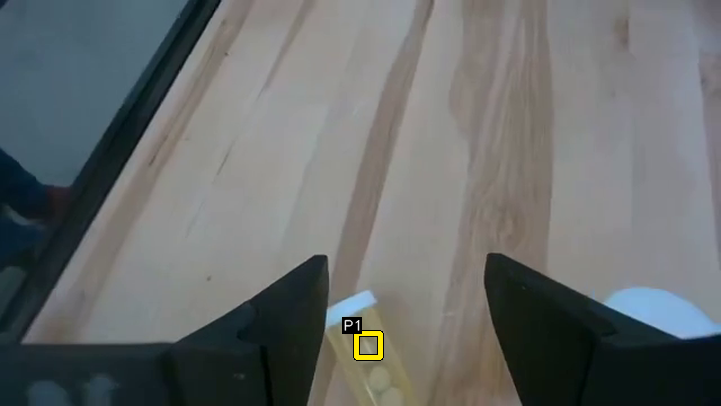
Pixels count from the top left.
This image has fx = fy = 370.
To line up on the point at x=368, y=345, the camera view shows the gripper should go down.
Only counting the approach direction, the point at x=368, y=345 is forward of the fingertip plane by 33 mm.
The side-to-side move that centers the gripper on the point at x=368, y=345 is 10 mm left.
